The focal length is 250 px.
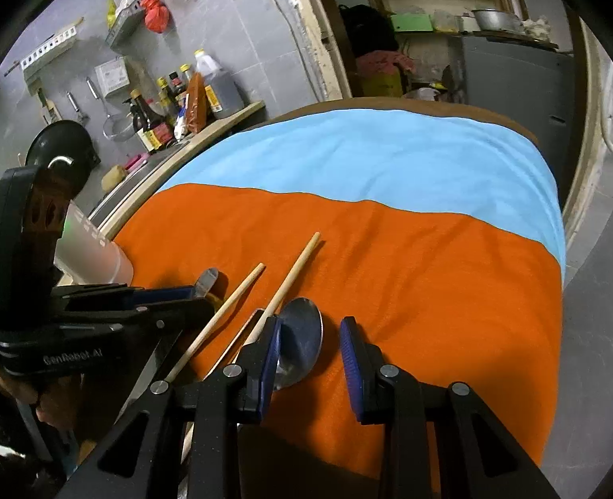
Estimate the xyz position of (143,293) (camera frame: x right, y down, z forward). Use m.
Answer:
(-0.116, 0.030, 0.144)

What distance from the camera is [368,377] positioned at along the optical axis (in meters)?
0.073

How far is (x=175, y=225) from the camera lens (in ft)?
0.786

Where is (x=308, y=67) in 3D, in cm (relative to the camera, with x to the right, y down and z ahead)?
(0.5, -47.4, 50.9)

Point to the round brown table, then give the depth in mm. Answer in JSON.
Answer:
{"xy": [483, 114], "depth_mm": 196}

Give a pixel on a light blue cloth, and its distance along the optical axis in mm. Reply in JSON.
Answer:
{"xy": [365, 152], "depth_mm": 204}

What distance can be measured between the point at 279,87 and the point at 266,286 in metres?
0.661

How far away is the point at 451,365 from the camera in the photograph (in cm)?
8.8

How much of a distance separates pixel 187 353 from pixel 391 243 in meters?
0.141

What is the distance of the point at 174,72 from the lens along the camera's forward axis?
0.614m

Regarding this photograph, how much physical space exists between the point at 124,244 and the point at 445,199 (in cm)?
37.7

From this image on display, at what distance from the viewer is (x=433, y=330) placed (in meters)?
0.103

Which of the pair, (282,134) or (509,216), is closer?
(509,216)

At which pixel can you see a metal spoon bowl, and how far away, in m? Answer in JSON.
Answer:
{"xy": [302, 336], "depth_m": 0.109}

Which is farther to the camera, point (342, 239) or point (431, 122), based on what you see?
point (431, 122)

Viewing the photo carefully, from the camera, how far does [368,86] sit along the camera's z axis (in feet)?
3.874

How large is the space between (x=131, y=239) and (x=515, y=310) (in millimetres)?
399

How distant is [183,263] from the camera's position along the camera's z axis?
7.59 inches

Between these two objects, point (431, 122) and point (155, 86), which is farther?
point (155, 86)

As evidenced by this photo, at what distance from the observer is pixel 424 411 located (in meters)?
0.054

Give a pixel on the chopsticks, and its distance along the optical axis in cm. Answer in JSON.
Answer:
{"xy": [294, 272], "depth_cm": 14.3}
